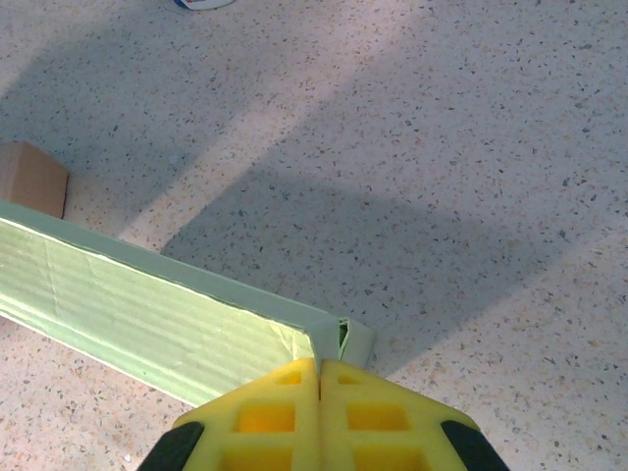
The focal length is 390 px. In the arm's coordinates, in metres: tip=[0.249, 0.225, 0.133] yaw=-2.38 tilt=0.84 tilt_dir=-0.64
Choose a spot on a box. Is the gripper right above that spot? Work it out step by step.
Box: at (33, 181)
Where the gripper would land: (364, 384)
Gap right in the picture ≈ -0.213 m
Gap up in the picture ≈ 0.130 m
Picture right, in the arm's axes = (cos(yaw), sin(yaw)) = (cos(-2.38), sin(-2.38)) = (-0.724, -0.690)
Picture up, in the arm's axes = (-sin(yaw), cos(yaw)) = (0.690, -0.724)
Move = gap right · picture right + gap up · picture up = -0.213 · (-0.724, -0.690) + 0.130 · (0.690, -0.724) = (0.244, 0.053) m
Target = tip + move = (0.249, 0.225) + (0.244, 0.053) = (0.493, 0.278) m
Length of the move = √(0.244² + 0.053²) = 0.250 m
Lined up (within 0.02 m)? 0.250 ≥ 0.02, so no
